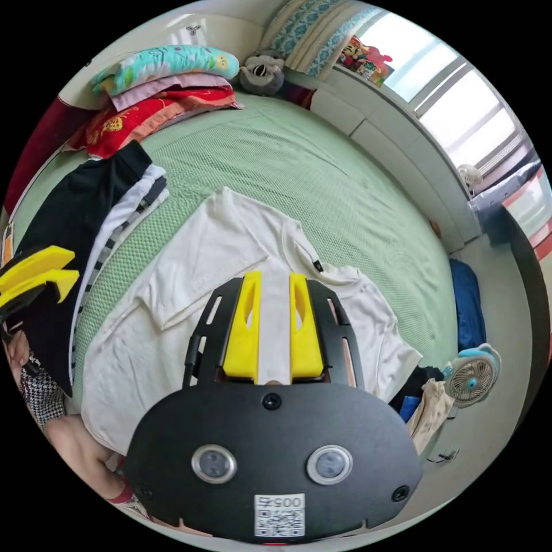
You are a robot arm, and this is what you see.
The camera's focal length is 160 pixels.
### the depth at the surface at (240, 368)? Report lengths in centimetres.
6.1

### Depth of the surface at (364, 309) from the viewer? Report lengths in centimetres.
33.2

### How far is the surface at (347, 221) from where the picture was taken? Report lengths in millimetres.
421

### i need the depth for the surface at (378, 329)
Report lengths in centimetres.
33.5

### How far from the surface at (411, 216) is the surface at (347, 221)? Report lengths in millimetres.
779

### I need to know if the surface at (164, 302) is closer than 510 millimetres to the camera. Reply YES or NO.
YES.

